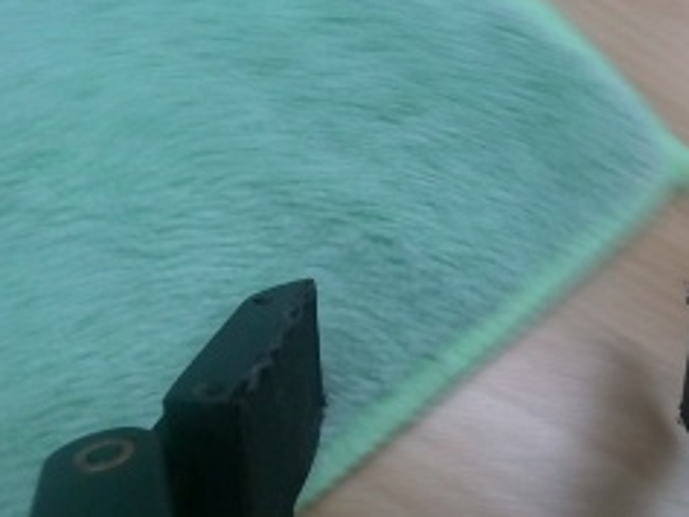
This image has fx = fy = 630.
what is distance of the hem near (489, 335) to the camera
11.0 cm
Along the viewing direction, how far away is the spot at (7, 390)?
11.2 cm
Guess how far the spot at (242, 402) is from the lens.
6.6 cm
What's the camera's distance to the spot at (30, 117)?
13.4 cm
How far do you reckon the hem near (489, 335) is from the spot at (242, 402)?
5.8 cm
